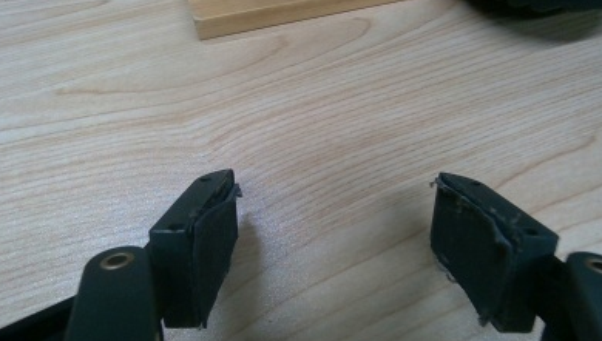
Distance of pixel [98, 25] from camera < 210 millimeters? Yes
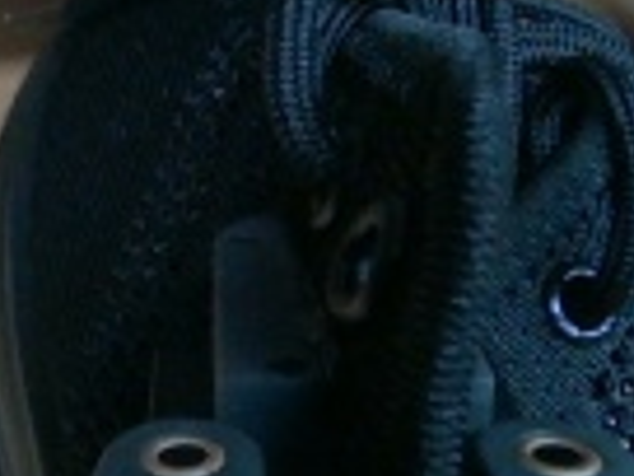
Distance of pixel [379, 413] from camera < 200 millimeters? Yes
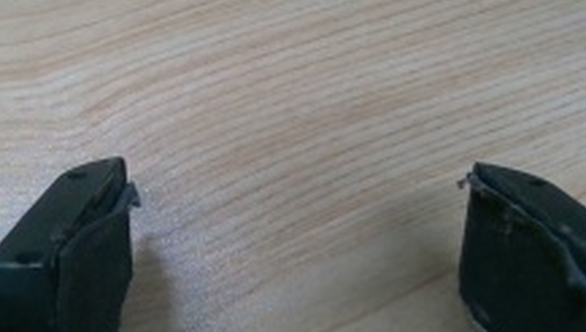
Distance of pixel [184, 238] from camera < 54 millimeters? No
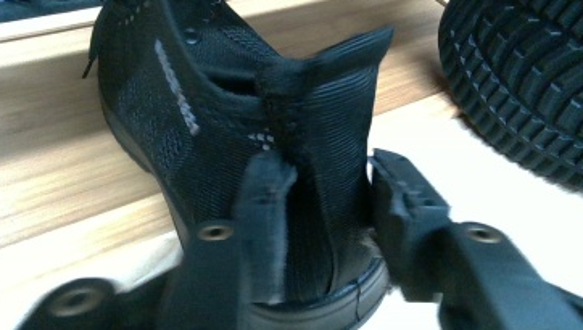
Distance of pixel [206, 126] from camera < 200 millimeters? Yes
